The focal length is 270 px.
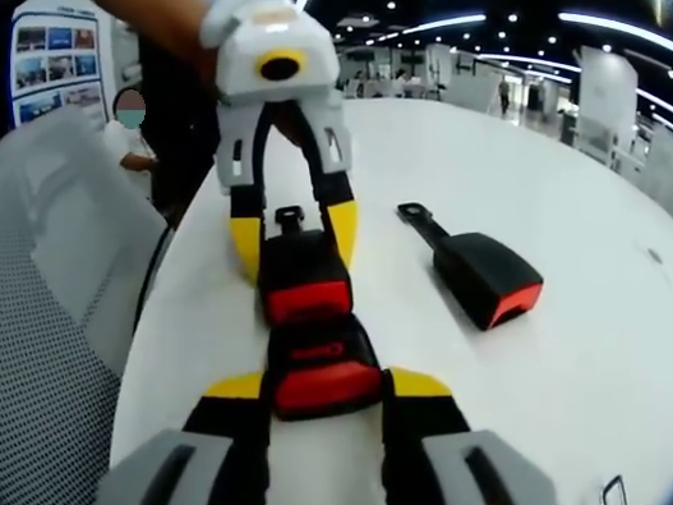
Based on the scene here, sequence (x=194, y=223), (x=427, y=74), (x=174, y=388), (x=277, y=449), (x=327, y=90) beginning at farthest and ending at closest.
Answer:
(x=427, y=74) → (x=194, y=223) → (x=327, y=90) → (x=174, y=388) → (x=277, y=449)

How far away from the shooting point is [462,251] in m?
0.163

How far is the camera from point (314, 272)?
0.477ft

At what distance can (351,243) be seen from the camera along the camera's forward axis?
7.12 inches

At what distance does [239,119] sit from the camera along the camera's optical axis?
6.31 inches

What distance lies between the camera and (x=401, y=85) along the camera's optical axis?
4488mm

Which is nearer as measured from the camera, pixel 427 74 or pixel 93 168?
pixel 93 168

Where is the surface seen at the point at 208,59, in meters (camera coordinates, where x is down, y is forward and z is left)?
(-0.153, 0.154, 0.097)

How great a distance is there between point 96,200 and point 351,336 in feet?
0.784

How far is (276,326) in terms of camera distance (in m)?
0.131

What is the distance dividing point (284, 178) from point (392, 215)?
17.0 centimetres

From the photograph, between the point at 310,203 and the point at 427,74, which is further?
the point at 427,74

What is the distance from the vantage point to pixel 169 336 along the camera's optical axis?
14.5cm

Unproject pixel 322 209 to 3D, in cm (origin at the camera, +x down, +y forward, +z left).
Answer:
(-2.9, 18.2, 0.9)

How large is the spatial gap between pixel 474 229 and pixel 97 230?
0.338 meters

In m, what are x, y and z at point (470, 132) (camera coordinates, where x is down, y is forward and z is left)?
(-0.326, 0.621, -0.371)

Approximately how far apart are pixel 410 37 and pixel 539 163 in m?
6.415

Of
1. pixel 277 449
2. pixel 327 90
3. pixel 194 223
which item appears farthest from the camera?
pixel 194 223

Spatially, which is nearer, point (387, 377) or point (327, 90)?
point (387, 377)

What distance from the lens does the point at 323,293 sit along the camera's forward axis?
0.138 meters

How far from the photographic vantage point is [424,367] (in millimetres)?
127

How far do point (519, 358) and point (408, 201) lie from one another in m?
0.197

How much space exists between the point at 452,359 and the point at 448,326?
23 millimetres
